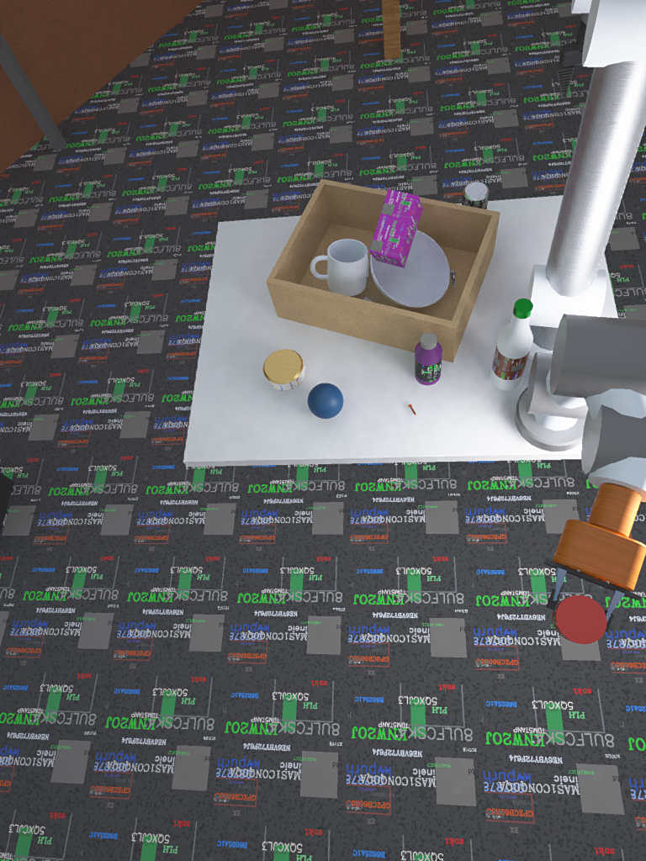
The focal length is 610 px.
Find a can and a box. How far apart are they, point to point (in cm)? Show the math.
Can: at (284, 369), depth ≈ 124.8 cm
Box: at (396, 228), depth ≈ 120.1 cm
Difference in the image plane ≈ 35.4 cm
Depth difference = 124.8 − 120.1 = 4.7 cm
Distance = √(difference in the image plane² + depth difference²) = √(35.4² + 4.7²) = 35.7 cm
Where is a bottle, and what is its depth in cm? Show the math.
Pixel: (579, 620)
Edges: (579, 595), (579, 643)
Size in pixels = 643 − 595 = 48 px
True size ≈ 5.3 cm
Distance from the camera = focal length × true size ÷ size in pixels = 610 × 5.3 ÷ 48 = 67.4 cm
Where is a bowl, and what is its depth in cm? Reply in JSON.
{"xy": [415, 276], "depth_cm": 133.2}
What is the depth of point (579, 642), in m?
0.694
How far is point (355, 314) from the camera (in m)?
1.223
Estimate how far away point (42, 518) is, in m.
2.209
